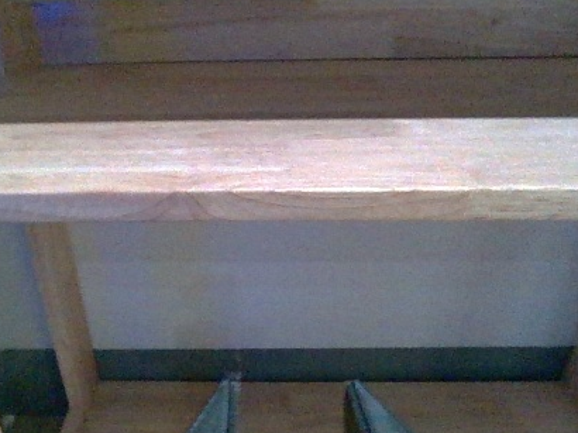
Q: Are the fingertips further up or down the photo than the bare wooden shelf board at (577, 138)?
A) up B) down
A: B
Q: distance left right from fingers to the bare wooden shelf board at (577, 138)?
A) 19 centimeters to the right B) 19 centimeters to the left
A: A
